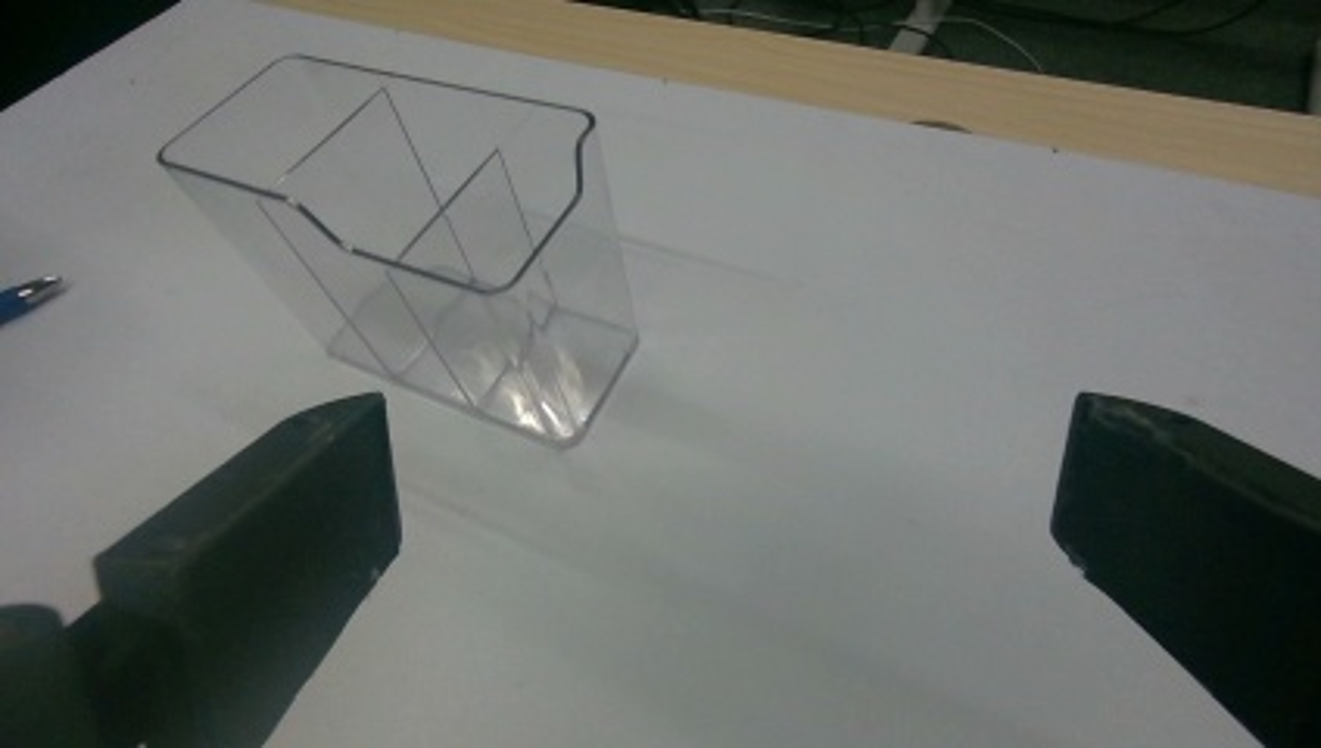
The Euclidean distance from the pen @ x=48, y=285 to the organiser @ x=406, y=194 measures 0.216 m.
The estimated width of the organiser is 0.154 m.
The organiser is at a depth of 0.254 m.
